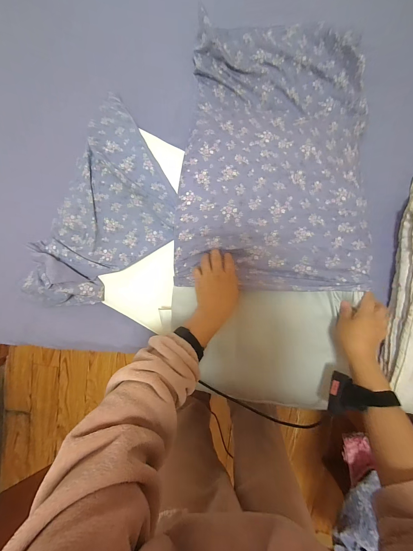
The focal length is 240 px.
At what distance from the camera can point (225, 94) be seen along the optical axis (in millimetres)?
616

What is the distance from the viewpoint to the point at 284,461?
56.1 centimetres

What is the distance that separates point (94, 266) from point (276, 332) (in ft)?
1.44

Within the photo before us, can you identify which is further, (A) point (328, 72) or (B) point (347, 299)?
(A) point (328, 72)

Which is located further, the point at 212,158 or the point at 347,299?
the point at 212,158

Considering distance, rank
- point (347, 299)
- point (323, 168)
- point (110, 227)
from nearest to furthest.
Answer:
point (347, 299)
point (323, 168)
point (110, 227)

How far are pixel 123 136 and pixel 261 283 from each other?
47.3 cm

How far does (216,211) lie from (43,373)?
1.29m

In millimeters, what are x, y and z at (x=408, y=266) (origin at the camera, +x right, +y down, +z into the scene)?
(471, -20, 562)

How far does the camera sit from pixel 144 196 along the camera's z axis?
0.54 metres

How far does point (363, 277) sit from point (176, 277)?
372 millimetres

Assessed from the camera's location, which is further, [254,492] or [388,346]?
[388,346]

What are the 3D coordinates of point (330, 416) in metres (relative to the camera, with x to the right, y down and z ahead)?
(0.572, 0.652, 1.118)

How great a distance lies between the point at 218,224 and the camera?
506mm

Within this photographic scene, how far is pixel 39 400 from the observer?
1.26m

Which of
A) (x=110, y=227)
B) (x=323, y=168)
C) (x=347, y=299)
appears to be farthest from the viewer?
(x=110, y=227)

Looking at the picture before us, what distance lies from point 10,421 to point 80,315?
1091 millimetres

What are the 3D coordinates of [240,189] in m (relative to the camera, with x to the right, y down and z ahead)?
(0.072, -0.185, 0.511)

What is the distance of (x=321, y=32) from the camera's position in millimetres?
560

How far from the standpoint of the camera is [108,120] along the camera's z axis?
57.0 centimetres

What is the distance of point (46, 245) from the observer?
584 millimetres

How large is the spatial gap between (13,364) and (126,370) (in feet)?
4.19

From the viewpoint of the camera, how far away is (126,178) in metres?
0.55
